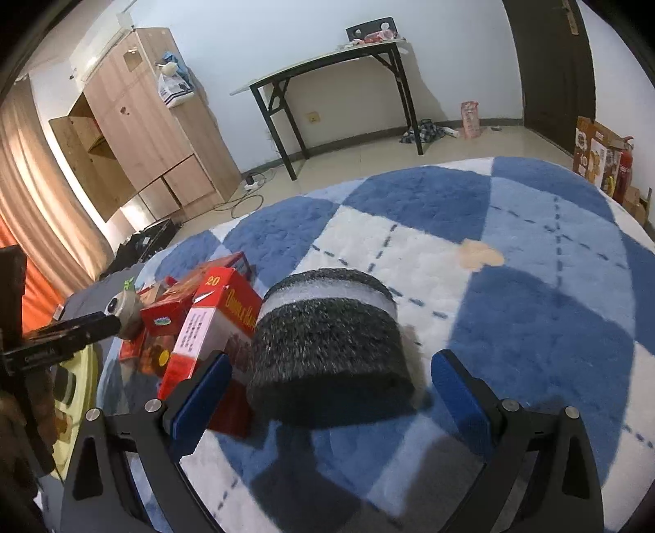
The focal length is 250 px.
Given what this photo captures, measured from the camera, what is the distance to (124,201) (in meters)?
1.651

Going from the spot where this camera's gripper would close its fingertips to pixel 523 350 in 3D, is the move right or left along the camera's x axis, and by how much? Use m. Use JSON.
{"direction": "right", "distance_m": 0.120}

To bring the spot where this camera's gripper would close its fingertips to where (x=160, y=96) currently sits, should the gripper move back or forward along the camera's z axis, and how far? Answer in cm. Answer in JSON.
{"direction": "forward", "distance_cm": 96.3}

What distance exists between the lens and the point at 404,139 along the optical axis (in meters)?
1.558

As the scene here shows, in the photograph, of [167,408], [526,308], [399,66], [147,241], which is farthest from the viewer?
[147,241]

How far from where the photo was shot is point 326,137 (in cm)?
179.6

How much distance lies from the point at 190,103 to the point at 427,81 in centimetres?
175.8

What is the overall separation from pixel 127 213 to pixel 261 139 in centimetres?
142.9

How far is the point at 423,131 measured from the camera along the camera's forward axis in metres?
1.500

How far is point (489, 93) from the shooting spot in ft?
4.228

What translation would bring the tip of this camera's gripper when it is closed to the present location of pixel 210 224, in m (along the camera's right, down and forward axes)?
(-0.849, -0.425, 1.524)

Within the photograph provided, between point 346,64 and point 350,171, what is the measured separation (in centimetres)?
85.4

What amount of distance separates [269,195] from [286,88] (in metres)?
0.863

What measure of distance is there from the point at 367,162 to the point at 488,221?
4.967 feet

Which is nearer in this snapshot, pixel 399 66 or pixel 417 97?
pixel 399 66

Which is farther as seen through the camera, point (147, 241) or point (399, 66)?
point (147, 241)

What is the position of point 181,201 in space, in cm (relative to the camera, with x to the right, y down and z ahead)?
(-118.5, -61.7, 172.9)

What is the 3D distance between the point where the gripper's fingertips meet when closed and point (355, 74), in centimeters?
196.6

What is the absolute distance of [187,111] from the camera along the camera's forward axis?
1.336 meters

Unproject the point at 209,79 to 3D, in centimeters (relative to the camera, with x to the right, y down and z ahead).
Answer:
(-93.1, -154.3, 135.7)

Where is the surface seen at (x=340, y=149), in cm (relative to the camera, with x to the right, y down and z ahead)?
(8.8, -100.9, 180.7)

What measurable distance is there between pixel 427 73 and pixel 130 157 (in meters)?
2.362

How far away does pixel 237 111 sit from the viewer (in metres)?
1.600

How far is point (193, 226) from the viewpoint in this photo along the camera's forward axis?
68.02 inches

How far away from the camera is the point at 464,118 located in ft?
4.340

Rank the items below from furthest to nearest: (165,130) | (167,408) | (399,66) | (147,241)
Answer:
1. (147,241)
2. (165,130)
3. (399,66)
4. (167,408)

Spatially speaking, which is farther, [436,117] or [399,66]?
[436,117]
